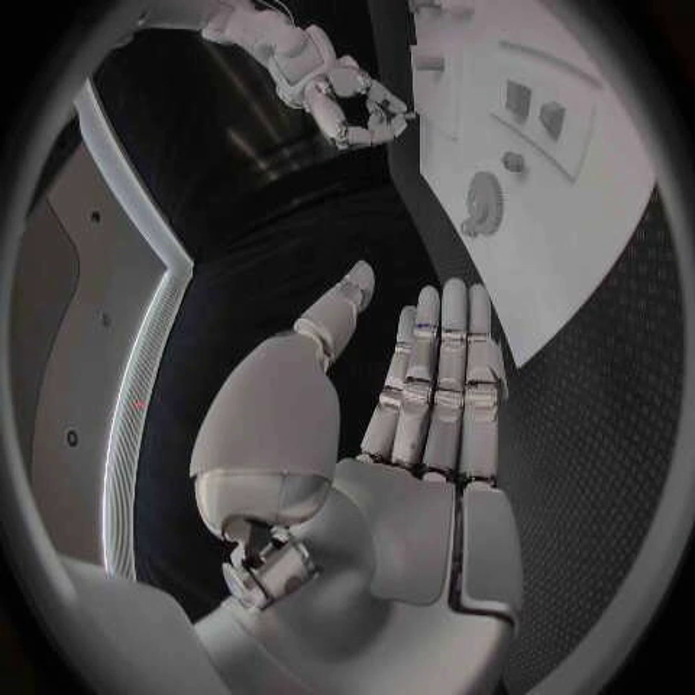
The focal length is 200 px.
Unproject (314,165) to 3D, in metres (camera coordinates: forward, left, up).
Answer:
(0.991, 0.213, 0.873)

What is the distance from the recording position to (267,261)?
1.121 metres

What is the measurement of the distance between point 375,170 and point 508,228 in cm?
124.4

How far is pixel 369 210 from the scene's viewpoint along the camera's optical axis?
1143mm

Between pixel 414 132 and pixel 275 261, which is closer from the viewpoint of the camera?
pixel 414 132

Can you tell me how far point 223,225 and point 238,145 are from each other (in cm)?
48.8

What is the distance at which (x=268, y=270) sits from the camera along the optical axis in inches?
42.99

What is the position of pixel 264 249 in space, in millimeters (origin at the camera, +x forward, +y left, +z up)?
(1165, 561, 511)

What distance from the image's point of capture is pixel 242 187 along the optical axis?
0.962m

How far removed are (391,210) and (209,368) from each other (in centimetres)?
130.9

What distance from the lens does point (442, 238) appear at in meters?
0.349

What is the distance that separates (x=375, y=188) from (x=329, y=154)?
1.316 ft

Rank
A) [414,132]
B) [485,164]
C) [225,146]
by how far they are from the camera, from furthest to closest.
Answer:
[225,146]
[414,132]
[485,164]

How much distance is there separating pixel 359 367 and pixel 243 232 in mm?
1143

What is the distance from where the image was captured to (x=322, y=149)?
3.023 feet

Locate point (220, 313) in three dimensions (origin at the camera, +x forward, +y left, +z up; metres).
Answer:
(1.045, 0.783, 0.166)

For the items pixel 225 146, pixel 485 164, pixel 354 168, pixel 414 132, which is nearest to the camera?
pixel 485 164

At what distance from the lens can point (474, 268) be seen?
0.840ft

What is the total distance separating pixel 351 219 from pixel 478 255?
1.069 meters

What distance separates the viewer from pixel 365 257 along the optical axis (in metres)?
1.018

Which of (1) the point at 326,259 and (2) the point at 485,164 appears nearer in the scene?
(2) the point at 485,164

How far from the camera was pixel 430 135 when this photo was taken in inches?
9.82

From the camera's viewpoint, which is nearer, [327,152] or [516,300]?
[516,300]
